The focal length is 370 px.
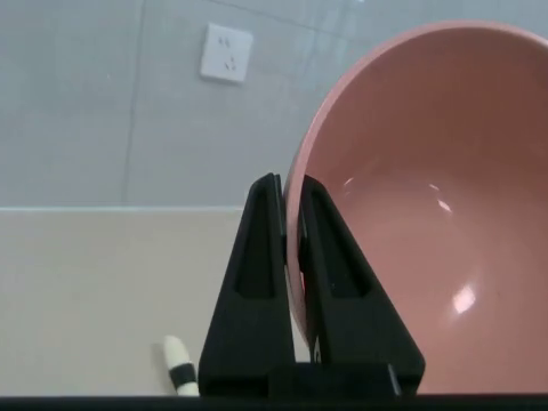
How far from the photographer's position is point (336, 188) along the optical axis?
0.520 ft

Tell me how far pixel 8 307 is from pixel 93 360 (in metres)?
0.14

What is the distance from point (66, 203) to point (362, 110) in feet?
2.26

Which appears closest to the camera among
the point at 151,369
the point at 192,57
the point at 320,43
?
the point at 151,369

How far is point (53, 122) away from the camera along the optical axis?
24.10 inches

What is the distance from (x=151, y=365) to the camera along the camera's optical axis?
0.44m

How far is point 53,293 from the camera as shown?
501 millimetres

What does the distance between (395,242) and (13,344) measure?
45.6 cm

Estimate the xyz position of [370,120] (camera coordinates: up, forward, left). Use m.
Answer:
(0.033, 0.149, -0.037)

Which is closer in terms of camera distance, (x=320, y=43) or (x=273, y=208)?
(x=273, y=208)

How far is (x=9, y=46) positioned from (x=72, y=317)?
1.327ft

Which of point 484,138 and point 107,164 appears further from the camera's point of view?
point 107,164

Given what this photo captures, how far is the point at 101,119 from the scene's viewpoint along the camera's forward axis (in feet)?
2.11

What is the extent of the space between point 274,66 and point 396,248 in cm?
64.9

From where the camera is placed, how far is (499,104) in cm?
14.9

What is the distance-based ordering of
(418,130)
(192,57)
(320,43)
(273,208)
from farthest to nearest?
1. (320,43)
2. (192,57)
3. (418,130)
4. (273,208)

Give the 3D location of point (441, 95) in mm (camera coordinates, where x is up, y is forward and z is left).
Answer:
(42, 148, -64)

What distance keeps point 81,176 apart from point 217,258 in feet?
0.95

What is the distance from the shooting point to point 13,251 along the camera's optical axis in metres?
0.55

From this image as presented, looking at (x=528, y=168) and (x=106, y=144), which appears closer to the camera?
(x=528, y=168)

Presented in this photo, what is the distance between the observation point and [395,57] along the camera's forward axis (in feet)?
0.41

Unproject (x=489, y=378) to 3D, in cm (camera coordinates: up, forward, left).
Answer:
(-6.7, 14.7, -8.3)

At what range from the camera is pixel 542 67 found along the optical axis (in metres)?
0.14
